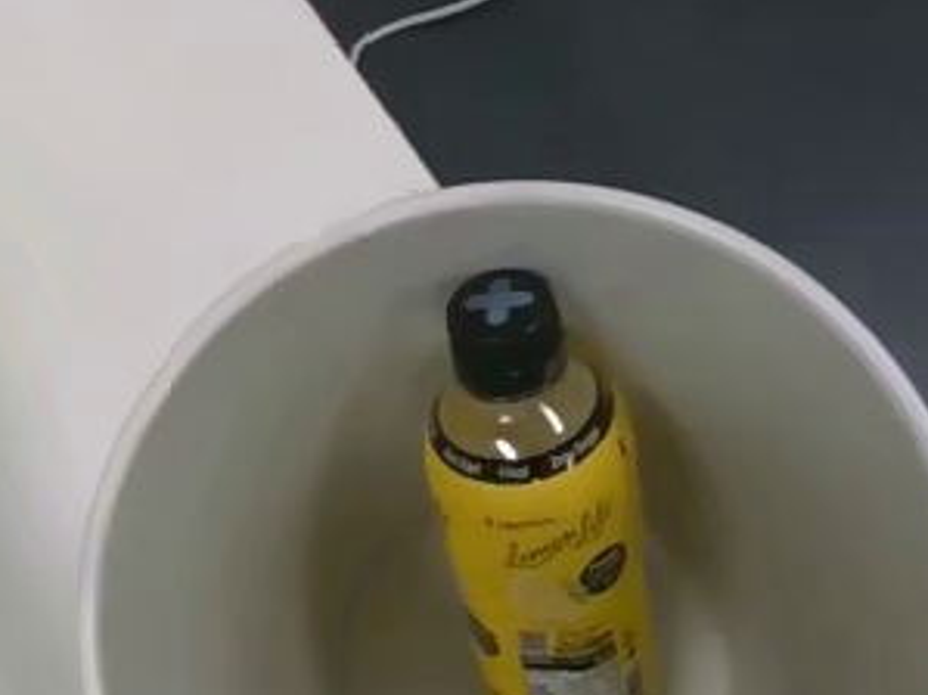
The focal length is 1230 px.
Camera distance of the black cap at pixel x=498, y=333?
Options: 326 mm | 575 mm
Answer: 326 mm
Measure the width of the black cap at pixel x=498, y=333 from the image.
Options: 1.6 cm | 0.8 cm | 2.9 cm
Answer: 2.9 cm
